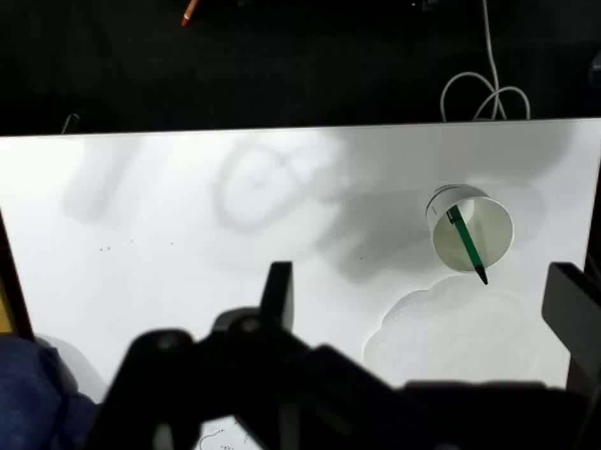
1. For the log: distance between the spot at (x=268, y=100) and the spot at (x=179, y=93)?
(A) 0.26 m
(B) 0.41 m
(A)
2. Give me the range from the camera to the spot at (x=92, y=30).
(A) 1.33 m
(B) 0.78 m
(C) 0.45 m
(A)
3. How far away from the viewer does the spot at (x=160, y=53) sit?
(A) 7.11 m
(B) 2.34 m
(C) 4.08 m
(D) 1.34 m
(D)
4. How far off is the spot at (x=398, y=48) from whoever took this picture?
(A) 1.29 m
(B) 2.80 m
(A)
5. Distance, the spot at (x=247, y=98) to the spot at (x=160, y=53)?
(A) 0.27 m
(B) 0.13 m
(A)
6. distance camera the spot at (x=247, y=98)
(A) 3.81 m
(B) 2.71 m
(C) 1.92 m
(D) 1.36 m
(D)
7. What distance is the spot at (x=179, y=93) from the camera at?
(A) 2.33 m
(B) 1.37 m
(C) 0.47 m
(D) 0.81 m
(B)
